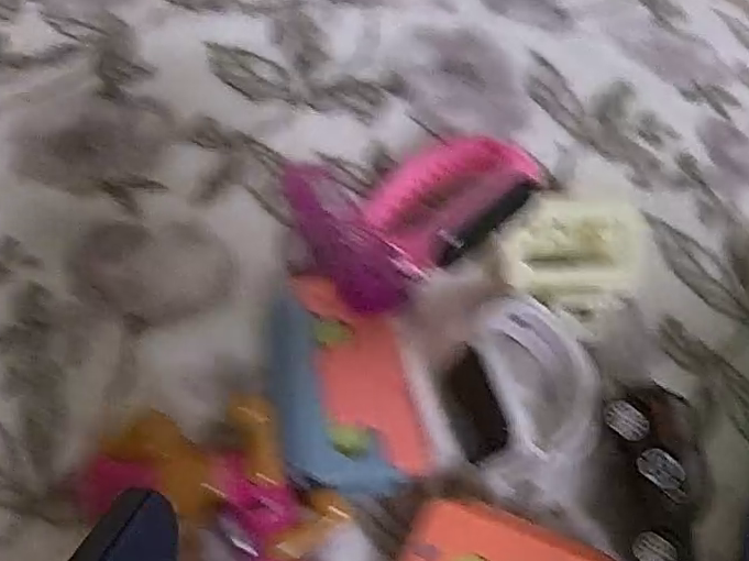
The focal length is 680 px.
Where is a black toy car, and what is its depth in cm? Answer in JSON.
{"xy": [652, 480], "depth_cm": 20.0}
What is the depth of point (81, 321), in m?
0.216
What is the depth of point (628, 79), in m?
0.326
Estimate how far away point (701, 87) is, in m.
0.339
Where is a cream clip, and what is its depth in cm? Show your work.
Location: (572, 251)
Edge pixels: (551, 308), (598, 198)
Size in the image = √((598 − 551)² + (308 − 198)²) = 120 px
Physical size ≈ 4.5 cm
Distance = focal length × physical size ÷ size in the image = 680 × 4.5 ÷ 120 = 25.5 cm
